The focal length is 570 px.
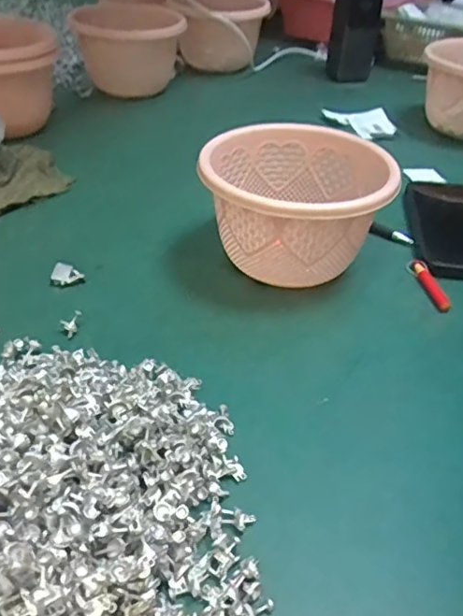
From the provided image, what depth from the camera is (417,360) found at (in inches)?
15.58

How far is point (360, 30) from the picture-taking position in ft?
2.489

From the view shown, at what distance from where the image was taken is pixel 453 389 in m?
0.376

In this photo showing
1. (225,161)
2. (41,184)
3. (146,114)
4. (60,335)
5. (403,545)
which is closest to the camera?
(403,545)

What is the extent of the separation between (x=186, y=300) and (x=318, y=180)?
0.534 feet

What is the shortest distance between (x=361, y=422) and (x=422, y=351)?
0.086 m

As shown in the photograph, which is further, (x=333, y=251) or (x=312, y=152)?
(x=312, y=152)

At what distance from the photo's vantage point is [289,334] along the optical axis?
0.409m

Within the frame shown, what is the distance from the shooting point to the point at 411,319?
0.430m

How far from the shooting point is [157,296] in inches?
17.03

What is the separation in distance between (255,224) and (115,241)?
0.152 m

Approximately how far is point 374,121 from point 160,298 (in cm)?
41.0

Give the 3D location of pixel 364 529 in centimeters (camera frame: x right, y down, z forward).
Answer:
(7.1, 11.8, 29.4)

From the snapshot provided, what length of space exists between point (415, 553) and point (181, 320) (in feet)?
0.711

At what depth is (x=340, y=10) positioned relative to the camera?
77.7 cm

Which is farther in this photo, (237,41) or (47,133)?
(237,41)

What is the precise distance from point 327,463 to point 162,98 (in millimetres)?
603

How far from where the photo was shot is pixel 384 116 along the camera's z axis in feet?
2.283

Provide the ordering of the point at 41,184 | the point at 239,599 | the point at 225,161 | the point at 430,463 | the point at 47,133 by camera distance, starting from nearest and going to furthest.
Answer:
the point at 239,599 < the point at 430,463 < the point at 225,161 < the point at 41,184 < the point at 47,133

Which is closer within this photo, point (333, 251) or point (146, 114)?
point (333, 251)

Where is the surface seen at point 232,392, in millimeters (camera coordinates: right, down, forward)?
(1, 54, 358)

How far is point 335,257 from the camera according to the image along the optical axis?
0.419m

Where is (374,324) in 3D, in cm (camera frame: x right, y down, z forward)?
(10.8, 1.3, 42.7)
